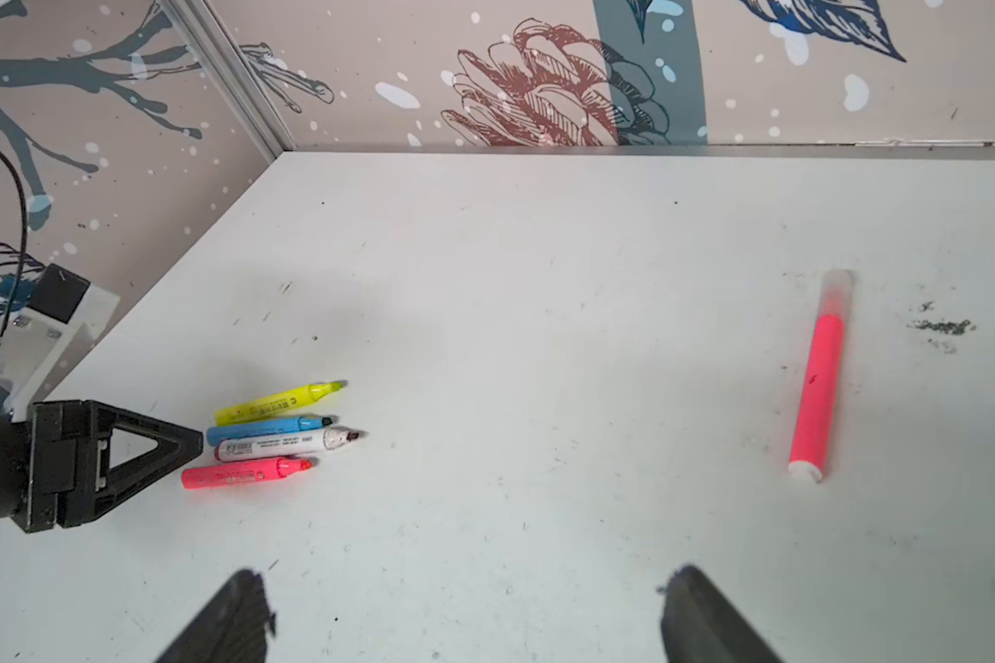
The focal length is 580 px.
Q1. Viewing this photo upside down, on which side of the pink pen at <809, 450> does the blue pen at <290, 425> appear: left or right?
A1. right

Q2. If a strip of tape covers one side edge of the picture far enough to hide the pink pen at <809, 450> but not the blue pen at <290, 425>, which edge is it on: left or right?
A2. right

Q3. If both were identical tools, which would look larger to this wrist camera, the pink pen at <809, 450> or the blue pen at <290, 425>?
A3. the pink pen

